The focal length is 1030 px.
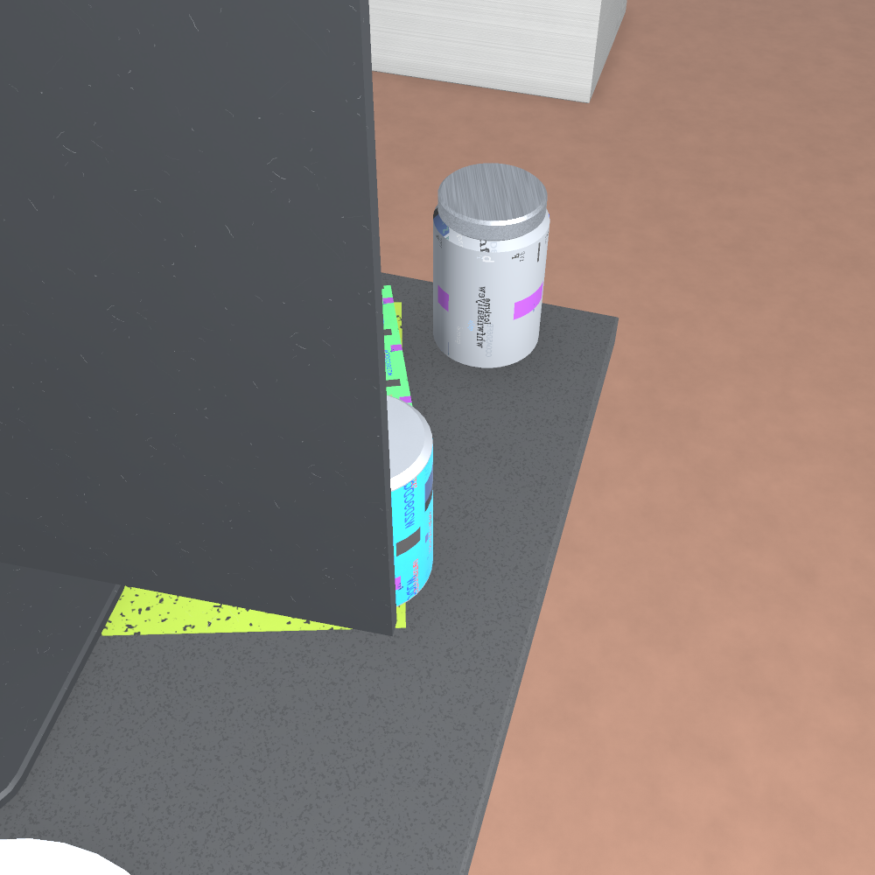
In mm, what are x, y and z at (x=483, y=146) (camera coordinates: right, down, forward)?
(98, -619, 2199)

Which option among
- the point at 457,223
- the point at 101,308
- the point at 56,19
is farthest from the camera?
the point at 457,223

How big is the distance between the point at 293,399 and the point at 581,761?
39.36 inches

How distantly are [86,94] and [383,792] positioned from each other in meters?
0.365

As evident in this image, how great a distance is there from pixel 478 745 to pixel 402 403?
183mm

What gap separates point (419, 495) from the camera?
1.756 ft

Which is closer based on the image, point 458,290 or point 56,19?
point 56,19

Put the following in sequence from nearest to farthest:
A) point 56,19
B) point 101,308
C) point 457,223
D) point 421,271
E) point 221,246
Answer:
point 56,19, point 221,246, point 101,308, point 457,223, point 421,271

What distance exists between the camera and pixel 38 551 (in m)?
0.464

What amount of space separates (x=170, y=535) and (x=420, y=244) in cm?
158.2

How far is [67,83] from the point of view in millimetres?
283

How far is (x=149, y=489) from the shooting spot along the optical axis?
0.412m

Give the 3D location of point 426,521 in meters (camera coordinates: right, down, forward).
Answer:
(-0.006, 0.045, 0.560)

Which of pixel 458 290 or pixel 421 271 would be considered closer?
pixel 458 290

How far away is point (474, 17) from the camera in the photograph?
225.7 cm

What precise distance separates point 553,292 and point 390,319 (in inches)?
45.95

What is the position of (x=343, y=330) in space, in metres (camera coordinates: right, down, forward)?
(-0.030, -0.034, 0.327)

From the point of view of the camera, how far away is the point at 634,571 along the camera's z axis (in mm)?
1436

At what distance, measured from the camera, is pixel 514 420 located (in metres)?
0.697

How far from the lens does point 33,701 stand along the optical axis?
540 millimetres

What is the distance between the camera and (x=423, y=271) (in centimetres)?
190.1

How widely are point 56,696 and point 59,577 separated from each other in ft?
0.257

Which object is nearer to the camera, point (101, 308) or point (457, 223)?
point (101, 308)
